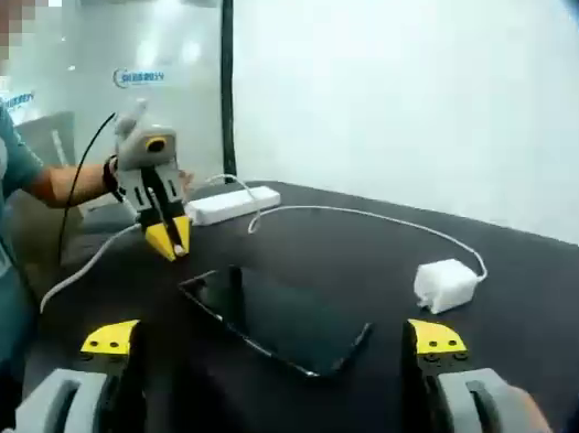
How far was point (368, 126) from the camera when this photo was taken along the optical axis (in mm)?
555

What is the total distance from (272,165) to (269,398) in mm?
844

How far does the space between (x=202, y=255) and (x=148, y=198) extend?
10.1cm

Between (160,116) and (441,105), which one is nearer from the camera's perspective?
(441,105)

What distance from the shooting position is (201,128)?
0.992 meters

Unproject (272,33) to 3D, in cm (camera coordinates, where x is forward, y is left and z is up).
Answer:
(70.3, 5.3, 71.6)

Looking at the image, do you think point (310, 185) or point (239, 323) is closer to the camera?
point (239, 323)

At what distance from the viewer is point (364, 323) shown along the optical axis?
0.517ft

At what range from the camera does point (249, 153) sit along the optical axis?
98.4cm

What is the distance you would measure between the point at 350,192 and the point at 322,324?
1.767 ft

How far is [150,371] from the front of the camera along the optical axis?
10.6 centimetres

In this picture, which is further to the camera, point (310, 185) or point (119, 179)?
point (310, 185)

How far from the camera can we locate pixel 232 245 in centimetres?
31.8

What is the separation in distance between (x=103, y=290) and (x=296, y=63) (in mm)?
810

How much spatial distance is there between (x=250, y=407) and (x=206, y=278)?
14.8cm

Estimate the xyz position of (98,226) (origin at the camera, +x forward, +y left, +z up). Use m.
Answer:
(0.401, 0.434, -0.023)

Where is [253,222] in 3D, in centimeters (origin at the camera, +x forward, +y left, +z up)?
(41.4, 6.5, -1.0)

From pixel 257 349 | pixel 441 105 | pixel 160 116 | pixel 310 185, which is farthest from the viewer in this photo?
pixel 160 116

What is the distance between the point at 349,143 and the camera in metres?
0.617

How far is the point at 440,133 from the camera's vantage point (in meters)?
0.418

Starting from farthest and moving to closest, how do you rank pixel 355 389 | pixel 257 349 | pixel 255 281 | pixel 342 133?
pixel 342 133
pixel 255 281
pixel 257 349
pixel 355 389

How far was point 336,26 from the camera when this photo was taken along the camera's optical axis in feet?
1.691

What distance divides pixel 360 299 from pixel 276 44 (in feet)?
2.938
